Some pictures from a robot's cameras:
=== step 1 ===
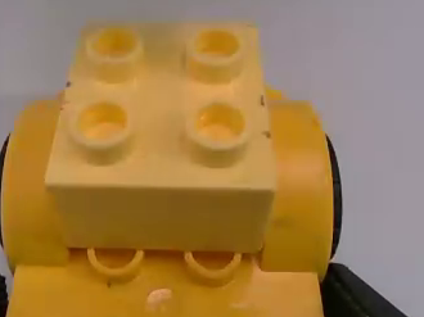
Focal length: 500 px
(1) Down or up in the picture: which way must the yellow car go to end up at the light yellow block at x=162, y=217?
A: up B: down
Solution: A
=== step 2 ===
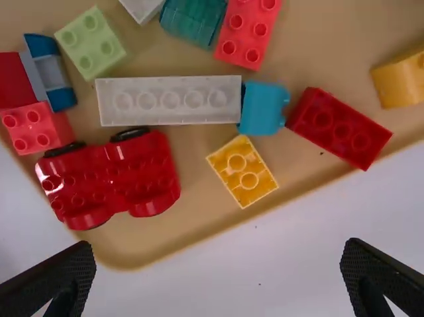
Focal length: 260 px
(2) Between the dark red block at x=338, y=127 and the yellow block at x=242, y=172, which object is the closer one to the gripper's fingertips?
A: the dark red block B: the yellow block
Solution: B
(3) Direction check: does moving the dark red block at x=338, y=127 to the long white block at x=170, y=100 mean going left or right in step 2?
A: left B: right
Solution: A
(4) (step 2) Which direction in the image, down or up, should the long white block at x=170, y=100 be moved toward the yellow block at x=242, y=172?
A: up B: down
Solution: B
